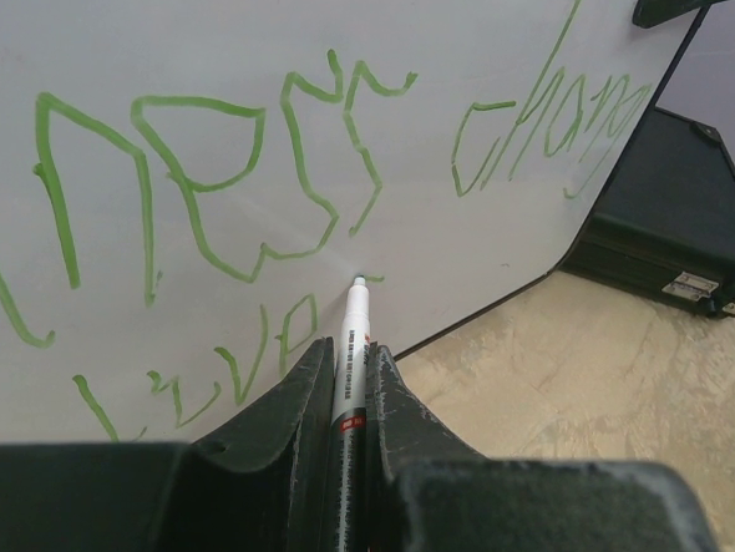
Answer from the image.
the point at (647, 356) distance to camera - 35 centimetres
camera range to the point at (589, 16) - 16 centimetres
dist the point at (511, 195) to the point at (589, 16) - 8 centimetres
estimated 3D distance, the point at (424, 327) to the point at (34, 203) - 19 centimetres
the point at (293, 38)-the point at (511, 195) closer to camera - the point at (293, 38)
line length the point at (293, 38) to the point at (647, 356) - 35 centimetres
